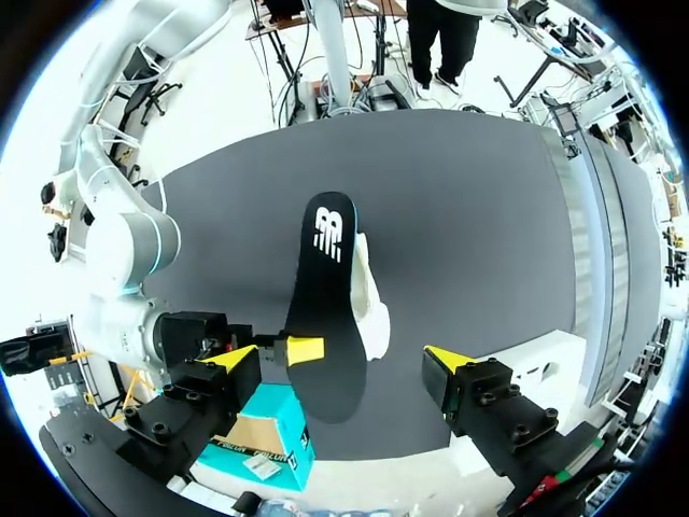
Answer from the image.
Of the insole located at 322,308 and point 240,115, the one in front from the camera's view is the insole located at 322,308.
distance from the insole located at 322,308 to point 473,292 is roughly 41.7 cm
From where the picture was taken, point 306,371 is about 22.1 cm away.
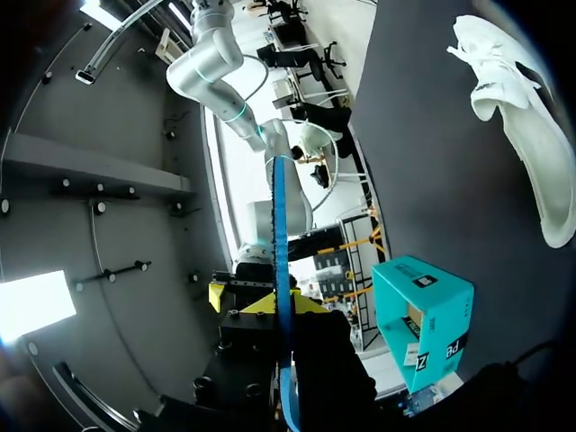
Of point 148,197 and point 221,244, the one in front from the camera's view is point 148,197.
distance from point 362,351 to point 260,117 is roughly 465.1 cm
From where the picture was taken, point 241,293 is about 28.8 cm away.
